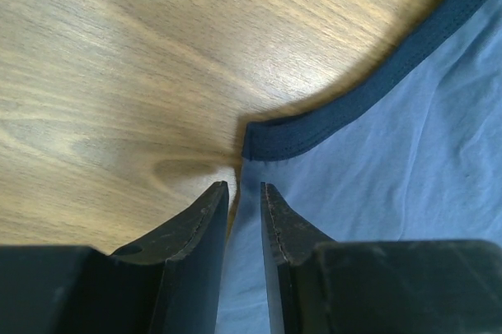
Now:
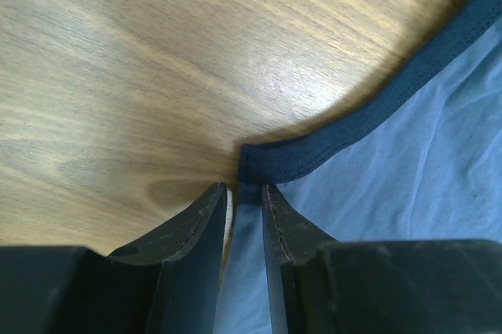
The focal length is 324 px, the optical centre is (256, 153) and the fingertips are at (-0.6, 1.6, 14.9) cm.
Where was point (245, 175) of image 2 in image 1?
[248, 151]
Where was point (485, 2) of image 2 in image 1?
out of view
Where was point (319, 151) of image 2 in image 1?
[318, 130]
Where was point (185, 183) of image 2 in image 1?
[188, 163]
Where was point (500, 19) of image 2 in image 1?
[488, 1]
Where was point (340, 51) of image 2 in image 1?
[333, 38]
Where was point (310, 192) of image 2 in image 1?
[309, 169]
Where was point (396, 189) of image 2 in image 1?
[391, 167]
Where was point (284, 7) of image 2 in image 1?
out of view
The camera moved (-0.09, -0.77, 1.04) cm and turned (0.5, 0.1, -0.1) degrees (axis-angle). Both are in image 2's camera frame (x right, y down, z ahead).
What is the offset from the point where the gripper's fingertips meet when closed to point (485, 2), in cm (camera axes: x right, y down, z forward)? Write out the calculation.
Match in image 1: out of view, so can't triangulate
Depth by eye ≈ 13.5 cm
Right of the camera ≈ 9.7 cm
Down from the camera ≈ -6.4 cm
Offset = (right, down, depth) - fingertips = (9.7, -6.4, 13.5) - (-0.6, 1.6, 14.9) = (10.3, -8.0, -1.4) cm
Is that point where the fingertips would close? no
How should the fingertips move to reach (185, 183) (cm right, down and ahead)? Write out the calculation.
Match in image 1: (188, 163)
Lens distortion: small
Without the rotation = (188, 163) rotated by (-0.5, -0.1, 0.1) degrees = (187, 166)
Disparity in y = 166 - 183 = -17 px
Pixels from centre = 166 - 153 = 13 px
Depth = (focal length × move down - pixels from centre × move ahead) / disparity = (324 × (-0.77) - 13 × 1.04) / (-17) = (-249.48 - 13.52) / (-17) = -263 / (-17) = 15.5 cm
Right of the camera = (x - centre x) × depth / focal length = (185 - 256) × 15.5 / 324 = -3.4 cm
Down from the camera = (y - centre y) × depth / focal length = (183 - 153) × 15.5 / 324 = 1.4 cm
Offset = (right, down, depth) - fingertips = (-3.4, 1.4, 15.5) - (-0.6, 1.6, 14.9) = (-2.8, -0.2, 0.6) cm
Is that point where the fingertips would close? maybe
